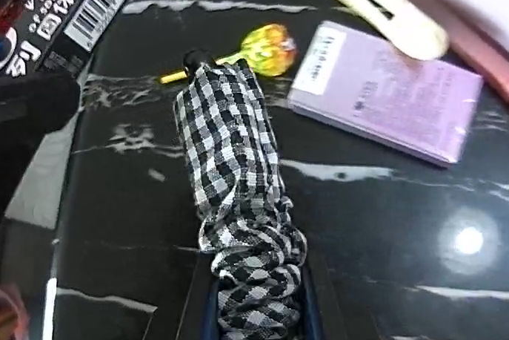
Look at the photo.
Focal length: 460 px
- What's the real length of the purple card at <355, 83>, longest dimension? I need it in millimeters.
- 92 millimeters
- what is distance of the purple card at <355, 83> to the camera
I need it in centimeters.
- 23 centimeters
